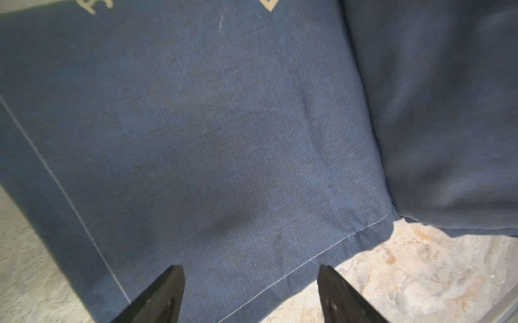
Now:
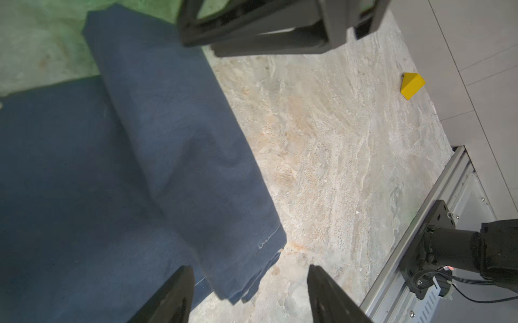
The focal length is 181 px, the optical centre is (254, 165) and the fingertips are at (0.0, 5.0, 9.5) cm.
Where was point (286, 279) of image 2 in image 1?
[402, 272]
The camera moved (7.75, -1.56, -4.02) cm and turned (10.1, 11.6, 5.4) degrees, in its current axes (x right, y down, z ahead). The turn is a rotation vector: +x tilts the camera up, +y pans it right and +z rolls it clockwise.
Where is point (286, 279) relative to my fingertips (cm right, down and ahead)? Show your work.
Same point in image 1: (402, 272)
Lens distortion: small
With the camera's turn undone = (402, 272) rotated by (-10.1, -11.6, -5.4) degrees = (371, 287)
Disparity in x = 371 − 286 = 85 px
Pixels from centre = 371 − 254 = 117 px
Depth = (focal length × move right − pixels from centre × move ahead) / disparity = (181 × 7.75 − 117 × (-4.02)) / 85 = (1402.75 − (-470.34)) / 85 = 1873.09 / 85 = 22.0 cm
Right of the camera ≈ 4.0 cm
Down from the camera ≈ 13.0 cm
From the fingertips = (right, down, depth) − fingertips = (4.0, 13.0, 22.0) − (0.0, 5.0, 9.5) = (4.0, 8.0, 12.5) cm
Would the fingertips close on that exact spot? no
